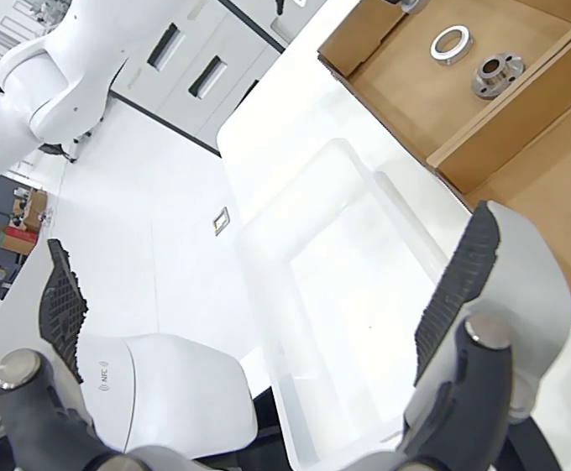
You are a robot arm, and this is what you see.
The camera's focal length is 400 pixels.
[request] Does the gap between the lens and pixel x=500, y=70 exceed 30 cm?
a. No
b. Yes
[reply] b
